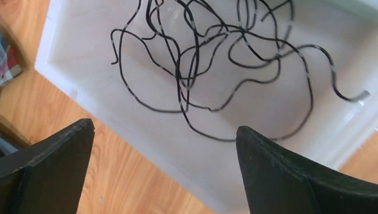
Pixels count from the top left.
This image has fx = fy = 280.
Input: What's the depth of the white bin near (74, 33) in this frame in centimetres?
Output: ~16.8 cm.
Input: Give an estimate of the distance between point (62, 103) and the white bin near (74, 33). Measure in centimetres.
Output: ~13.1 cm.
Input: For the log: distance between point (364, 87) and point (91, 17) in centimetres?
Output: ~15.6 cm.
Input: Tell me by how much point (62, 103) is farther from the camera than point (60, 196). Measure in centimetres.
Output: ~17.1 cm.
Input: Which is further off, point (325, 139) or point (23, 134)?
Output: Point (23, 134).
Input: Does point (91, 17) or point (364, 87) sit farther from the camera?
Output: Point (91, 17).
